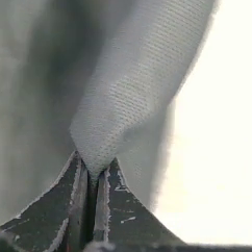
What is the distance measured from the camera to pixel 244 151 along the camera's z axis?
0.273 metres

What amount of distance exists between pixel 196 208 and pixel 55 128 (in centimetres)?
10.3

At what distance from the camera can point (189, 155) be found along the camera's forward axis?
262mm

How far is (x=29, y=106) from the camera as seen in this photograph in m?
0.235

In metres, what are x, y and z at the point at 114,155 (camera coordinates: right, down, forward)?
(-0.003, 0.009, 0.128)

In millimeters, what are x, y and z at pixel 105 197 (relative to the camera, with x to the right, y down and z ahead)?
(-5, 18, 102)

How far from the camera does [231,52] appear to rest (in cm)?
27.4

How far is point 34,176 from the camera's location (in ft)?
0.767

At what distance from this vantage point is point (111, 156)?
127 mm

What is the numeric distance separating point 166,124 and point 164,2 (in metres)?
0.137

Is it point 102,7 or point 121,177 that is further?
point 102,7

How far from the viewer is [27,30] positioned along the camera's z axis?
23.3 cm

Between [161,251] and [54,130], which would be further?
[54,130]

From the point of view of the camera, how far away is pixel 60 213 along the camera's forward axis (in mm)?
91

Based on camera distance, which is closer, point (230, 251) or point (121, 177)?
point (230, 251)

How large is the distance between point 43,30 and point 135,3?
115mm

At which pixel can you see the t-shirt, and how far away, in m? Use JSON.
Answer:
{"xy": [148, 50], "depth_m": 0.126}

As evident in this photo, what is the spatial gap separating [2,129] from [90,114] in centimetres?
11.6
